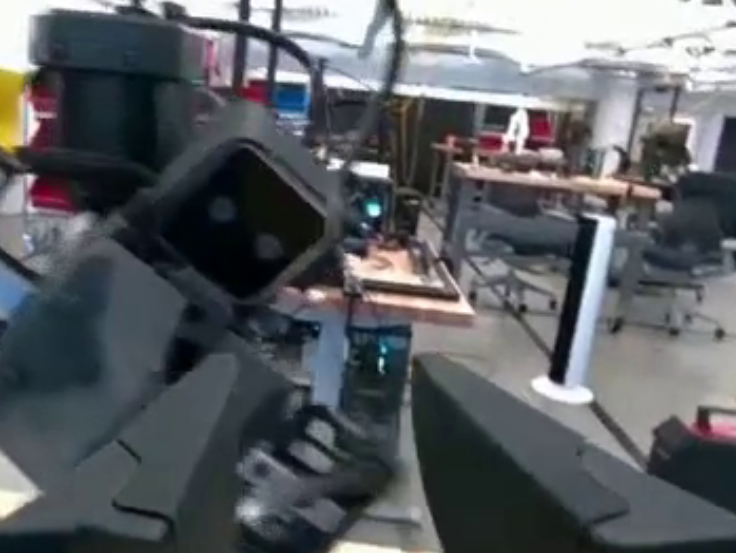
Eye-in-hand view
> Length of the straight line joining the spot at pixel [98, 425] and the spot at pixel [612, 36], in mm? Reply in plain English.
The spot at pixel [98, 425] and the spot at pixel [612, 36] are 5597 mm apart.
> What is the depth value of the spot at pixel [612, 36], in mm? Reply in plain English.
The camera sees the spot at pixel [612, 36] at a depth of 5163 mm.
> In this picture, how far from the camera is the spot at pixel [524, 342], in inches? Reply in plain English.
The spot at pixel [524, 342] is at a depth of 169.4 in.
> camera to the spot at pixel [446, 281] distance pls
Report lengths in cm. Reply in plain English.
The spot at pixel [446, 281] appears at a camera distance of 236.6 cm.
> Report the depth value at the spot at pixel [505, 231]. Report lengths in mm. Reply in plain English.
In camera coordinates, the spot at pixel [505, 231] has a depth of 5021 mm.
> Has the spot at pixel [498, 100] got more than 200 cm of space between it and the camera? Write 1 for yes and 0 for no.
1
